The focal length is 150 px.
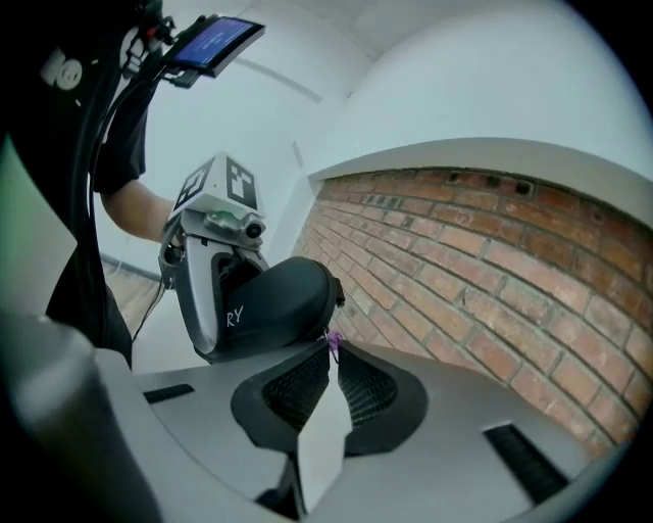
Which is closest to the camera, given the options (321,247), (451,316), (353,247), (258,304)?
(258,304)

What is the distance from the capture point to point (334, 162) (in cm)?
71.9

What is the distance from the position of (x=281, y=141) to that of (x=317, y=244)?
971 mm

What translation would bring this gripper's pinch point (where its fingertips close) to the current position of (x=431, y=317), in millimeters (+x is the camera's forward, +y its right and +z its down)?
(207, 242, 71)

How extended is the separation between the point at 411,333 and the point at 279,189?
135.7 cm

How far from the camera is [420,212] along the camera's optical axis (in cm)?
41.0

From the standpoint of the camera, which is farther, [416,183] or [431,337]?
[416,183]

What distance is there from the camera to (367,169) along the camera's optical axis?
59.4cm

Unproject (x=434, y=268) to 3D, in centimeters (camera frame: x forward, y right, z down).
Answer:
(34.1, 25.7, 1.0)

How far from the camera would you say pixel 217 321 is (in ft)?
0.29

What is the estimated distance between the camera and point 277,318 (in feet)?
0.29

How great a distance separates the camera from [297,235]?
4.349ft

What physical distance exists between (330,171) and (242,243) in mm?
856

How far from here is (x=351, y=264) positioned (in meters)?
0.62

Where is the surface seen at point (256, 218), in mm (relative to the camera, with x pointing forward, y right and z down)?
(160, -84, -52)

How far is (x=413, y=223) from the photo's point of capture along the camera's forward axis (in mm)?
424

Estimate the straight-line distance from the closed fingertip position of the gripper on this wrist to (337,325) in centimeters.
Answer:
50.3

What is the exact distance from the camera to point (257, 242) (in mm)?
182

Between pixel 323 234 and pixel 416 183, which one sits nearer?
pixel 416 183

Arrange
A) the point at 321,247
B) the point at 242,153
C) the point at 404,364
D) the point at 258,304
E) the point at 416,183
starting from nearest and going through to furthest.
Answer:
the point at 404,364, the point at 258,304, the point at 416,183, the point at 321,247, the point at 242,153

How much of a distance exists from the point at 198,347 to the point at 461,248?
459 mm

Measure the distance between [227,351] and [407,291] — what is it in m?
0.41

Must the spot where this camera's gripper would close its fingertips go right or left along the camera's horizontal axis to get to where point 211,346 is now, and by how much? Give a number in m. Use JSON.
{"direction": "left", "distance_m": 0.070}

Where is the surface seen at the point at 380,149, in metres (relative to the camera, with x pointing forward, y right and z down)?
(0.416, 0.158, -0.369)

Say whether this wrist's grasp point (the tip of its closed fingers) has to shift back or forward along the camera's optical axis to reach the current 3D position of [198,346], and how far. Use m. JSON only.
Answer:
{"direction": "back", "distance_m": 0.028}

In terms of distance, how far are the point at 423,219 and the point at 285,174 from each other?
122.0 centimetres

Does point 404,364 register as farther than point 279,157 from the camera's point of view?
No
